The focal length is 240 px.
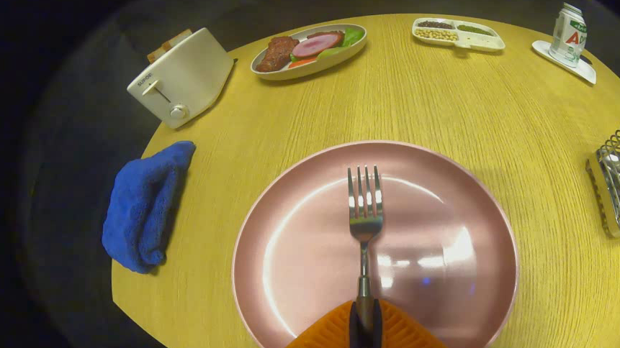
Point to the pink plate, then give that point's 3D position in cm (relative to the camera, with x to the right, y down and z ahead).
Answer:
[448,180], at (9.4, 0.3, 14.3)

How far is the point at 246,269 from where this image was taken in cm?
16.4

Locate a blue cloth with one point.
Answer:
[142,205]

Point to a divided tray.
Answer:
(458, 34)

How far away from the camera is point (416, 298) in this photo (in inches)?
4.75

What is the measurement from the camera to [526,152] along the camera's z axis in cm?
14.6

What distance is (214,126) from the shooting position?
1.058 feet

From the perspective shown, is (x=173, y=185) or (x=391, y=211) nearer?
(x=391, y=211)

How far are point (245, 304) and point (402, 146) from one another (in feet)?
0.58

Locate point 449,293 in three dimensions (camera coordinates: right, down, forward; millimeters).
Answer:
(87, 87, 113)

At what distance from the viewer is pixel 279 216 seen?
7.30 inches

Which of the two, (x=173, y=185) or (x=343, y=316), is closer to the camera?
(x=343, y=316)

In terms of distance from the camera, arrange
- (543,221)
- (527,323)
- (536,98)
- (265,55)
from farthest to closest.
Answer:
(265,55)
(536,98)
(543,221)
(527,323)

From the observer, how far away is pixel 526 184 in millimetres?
133

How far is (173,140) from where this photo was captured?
1.184ft

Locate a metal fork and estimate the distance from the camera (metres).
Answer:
(365,217), 0.155 metres

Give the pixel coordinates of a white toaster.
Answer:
(181, 80)

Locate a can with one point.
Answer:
(568,34)

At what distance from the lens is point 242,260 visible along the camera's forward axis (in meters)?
0.17

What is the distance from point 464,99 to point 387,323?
0.809 ft

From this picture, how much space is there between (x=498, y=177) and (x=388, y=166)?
94 mm

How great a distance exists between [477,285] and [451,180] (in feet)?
0.28

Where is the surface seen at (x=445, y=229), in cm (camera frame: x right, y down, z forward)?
(9.1, 4.2, 13.6)
